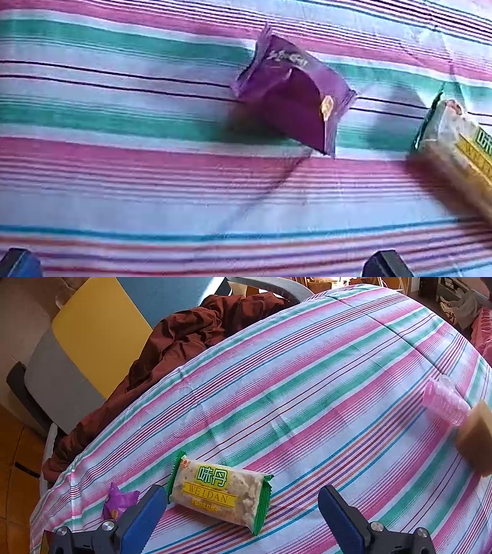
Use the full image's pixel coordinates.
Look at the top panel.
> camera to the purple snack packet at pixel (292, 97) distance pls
23 cm.
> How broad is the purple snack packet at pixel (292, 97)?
5 cm.
